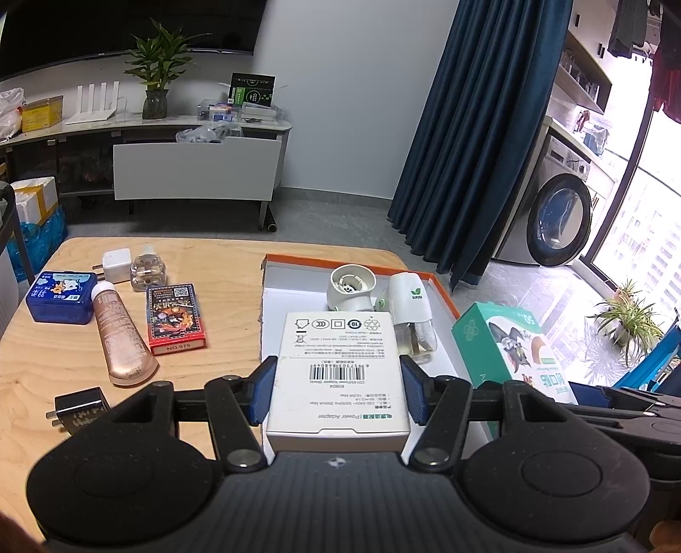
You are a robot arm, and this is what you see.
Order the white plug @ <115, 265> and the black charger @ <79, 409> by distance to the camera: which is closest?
Pretty sure it's the black charger.
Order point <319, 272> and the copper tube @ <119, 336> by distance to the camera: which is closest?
Pretty sure it's the copper tube @ <119, 336>.
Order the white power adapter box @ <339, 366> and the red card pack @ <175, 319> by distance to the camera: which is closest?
Pretty sure it's the white power adapter box.
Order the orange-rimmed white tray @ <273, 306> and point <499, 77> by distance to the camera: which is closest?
Pretty sure it's the orange-rimmed white tray @ <273, 306>.
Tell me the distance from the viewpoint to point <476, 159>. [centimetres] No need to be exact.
About 114 centimetres.
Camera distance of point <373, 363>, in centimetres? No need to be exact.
Estimated at 12 centimetres.
